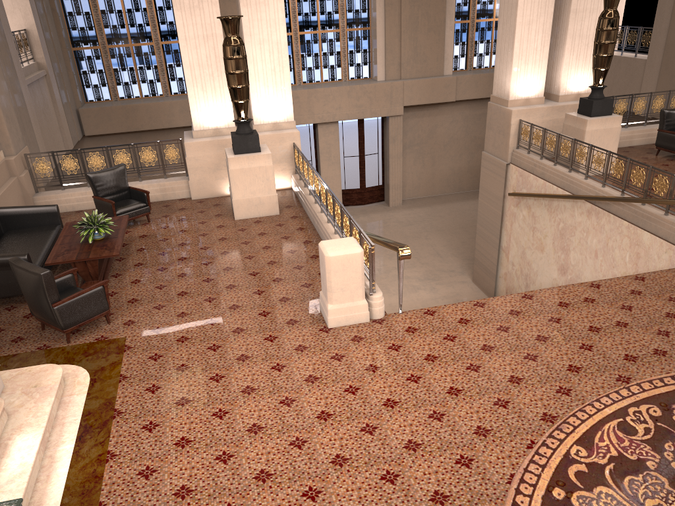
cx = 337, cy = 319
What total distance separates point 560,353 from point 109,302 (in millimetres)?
4593

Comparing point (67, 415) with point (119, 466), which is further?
point (67, 415)

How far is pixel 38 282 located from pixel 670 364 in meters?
5.89

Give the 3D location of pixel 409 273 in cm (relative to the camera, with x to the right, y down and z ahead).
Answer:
(172, -110, 1395)

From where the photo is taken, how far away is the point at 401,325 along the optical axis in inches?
235

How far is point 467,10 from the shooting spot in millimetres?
16892

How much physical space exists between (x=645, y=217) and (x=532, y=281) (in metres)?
3.18

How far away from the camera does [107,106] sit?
15.1 metres

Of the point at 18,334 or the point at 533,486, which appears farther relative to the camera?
the point at 18,334

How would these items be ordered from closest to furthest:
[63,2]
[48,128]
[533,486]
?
[533,486], [48,128], [63,2]

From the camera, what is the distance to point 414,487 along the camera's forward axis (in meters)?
4.03

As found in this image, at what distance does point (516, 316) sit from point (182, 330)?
3.49 metres

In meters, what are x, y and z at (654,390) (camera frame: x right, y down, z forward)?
(2.65, 0.59, 4.85)

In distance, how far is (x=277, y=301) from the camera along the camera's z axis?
6.57m

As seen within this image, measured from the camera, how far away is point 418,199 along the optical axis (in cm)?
1871

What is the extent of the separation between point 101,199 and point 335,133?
963cm

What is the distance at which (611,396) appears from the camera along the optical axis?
4799 mm

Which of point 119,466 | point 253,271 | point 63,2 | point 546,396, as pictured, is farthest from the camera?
point 63,2

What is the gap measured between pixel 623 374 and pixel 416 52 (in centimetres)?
1398

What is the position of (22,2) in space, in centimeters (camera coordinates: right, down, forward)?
(-666, -672, 1229)

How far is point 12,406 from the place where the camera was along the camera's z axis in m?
4.83

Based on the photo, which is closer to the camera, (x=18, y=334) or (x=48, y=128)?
(x=18, y=334)

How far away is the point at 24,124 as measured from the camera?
1056 centimetres
